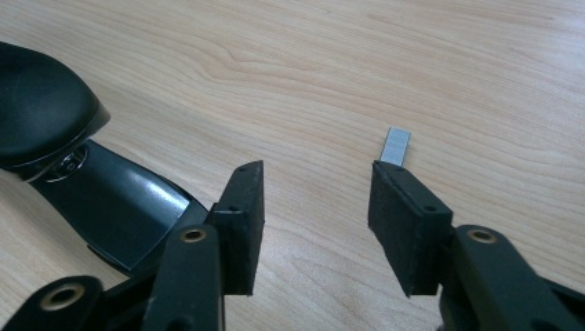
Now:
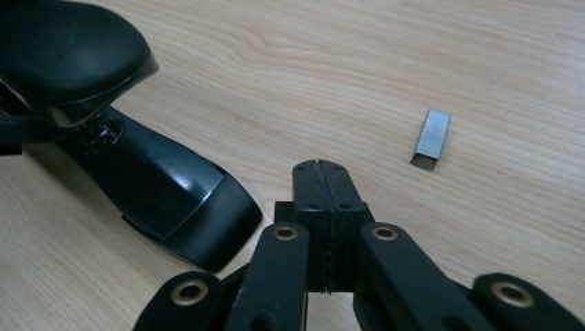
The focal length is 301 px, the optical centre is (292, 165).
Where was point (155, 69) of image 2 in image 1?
[107, 119]
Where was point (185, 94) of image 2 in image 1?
[152, 113]
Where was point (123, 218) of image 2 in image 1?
[89, 248]
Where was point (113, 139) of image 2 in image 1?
[78, 164]
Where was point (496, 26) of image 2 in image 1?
[454, 41]
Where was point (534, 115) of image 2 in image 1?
[487, 130]
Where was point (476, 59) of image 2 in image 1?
[436, 74]
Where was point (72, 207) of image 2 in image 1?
[35, 236]
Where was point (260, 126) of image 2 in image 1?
[227, 145]
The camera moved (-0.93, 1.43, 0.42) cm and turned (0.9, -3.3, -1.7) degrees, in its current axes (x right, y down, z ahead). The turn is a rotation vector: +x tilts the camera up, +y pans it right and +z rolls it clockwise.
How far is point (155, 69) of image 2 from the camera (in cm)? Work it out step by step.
Match in image 1: (107, 119)
Lens distortion: small
With the camera's turn undone = (107, 119) rotated by (-0.9, 3.3, 1.7) degrees = (132, 120)
Shift in y = 120 - 69 = 51 px
Pixels from centre = 120 - 165 = -45 px
Depth = (focal length · move down - pixels from centre · move ahead) / shift = (301 · 1.43 - (-45) · 0.42) / 51 = (430.43 - (-18.9)) / 51 = 449.33 / 51 = 8.8 cm
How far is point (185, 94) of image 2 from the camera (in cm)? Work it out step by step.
Match in image 1: (152, 113)
Lens distortion: small
With the camera's turn undone = (152, 113) rotated by (-0.9, 3.3, 1.7) degrees = (174, 115)
Shift in y = 115 - 94 = 21 px
Pixels from centre = 115 - 165 = -50 px
Depth = (focal length · move down - pixels from centre · move ahead) / shift = (301 · 1.43 - (-50) · 0.42) / 21 = (430.43 - (-21)) / 21 = 451.43 / 21 = 21.5 cm
